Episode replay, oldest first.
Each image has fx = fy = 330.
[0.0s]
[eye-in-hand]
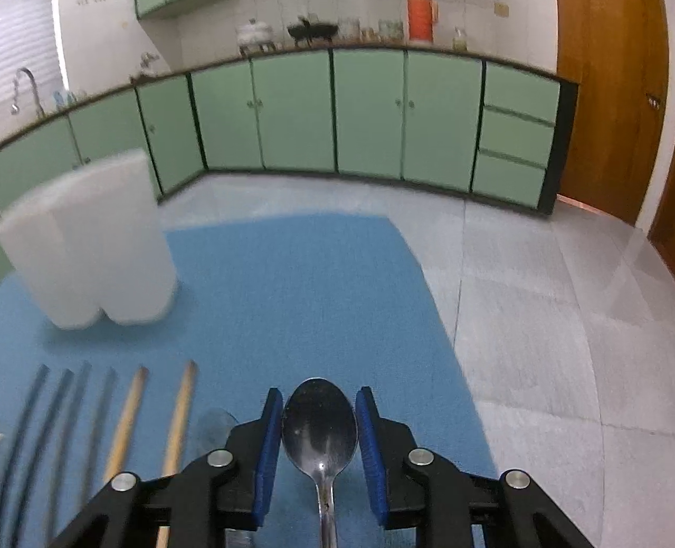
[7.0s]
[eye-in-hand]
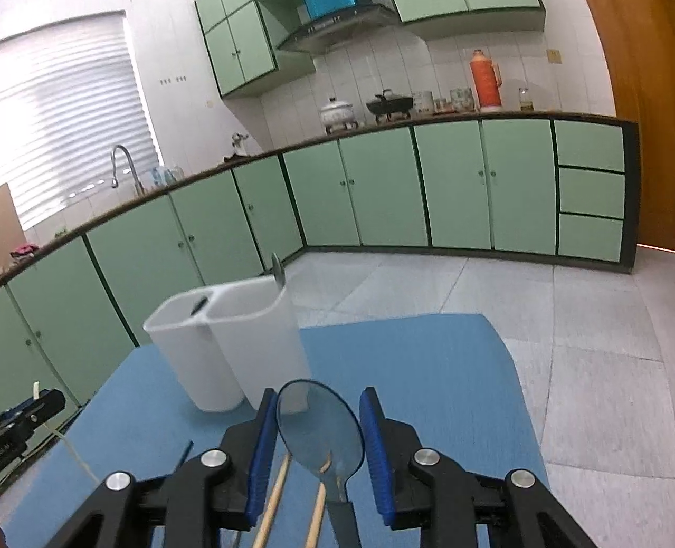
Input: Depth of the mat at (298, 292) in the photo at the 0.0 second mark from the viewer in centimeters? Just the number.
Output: 26.5
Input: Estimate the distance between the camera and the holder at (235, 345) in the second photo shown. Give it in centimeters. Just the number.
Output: 27.0
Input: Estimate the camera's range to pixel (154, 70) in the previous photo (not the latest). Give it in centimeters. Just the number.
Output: 178.2
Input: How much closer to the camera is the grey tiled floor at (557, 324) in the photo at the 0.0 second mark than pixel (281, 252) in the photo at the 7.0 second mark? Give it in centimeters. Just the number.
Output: 126.3
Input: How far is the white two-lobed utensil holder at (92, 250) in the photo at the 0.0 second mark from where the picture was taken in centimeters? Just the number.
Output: 18.5
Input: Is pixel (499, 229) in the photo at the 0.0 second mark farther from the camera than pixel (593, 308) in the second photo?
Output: Yep.
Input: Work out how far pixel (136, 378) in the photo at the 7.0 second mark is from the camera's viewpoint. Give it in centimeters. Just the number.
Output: 42.1
